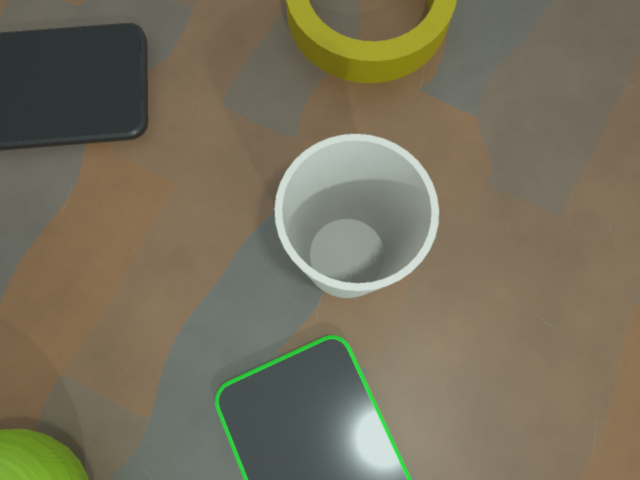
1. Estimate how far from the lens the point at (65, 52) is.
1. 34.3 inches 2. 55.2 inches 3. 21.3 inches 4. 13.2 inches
4. 13.2 inches
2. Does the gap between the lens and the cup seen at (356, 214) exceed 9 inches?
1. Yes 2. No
1. Yes
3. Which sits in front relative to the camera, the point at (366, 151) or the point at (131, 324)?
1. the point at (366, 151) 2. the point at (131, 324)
1. the point at (366, 151)
